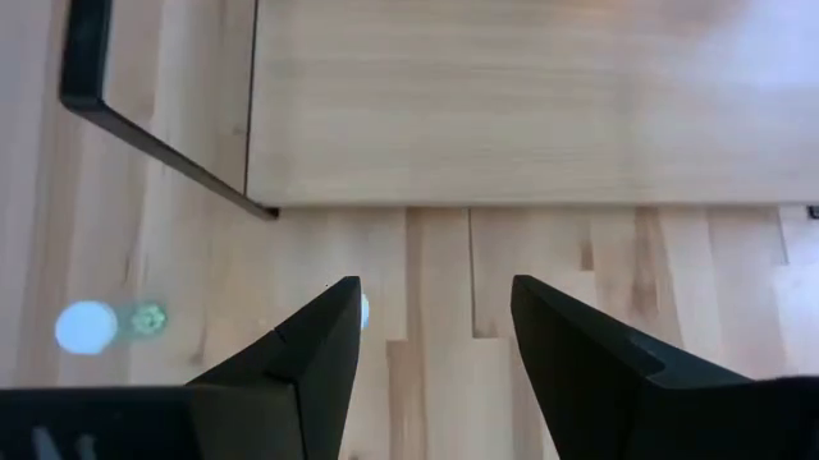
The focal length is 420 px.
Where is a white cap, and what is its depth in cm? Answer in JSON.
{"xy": [86, 326], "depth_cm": 21.1}
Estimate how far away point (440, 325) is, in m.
0.28
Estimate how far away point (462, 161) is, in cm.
25.1
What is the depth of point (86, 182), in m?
0.28
